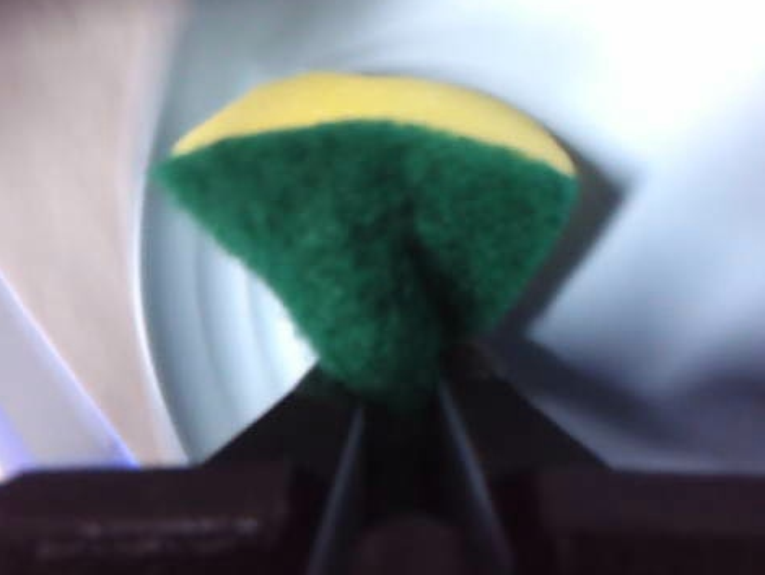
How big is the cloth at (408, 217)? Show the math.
Actual span: about 5.1 cm
Edges: (286, 79), (498, 320)
Apparent span = sqrt((498 - 286)^2 + (320 - 79)^2) = 321 px
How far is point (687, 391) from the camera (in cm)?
12.0
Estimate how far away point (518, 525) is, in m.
0.064
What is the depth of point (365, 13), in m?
0.134
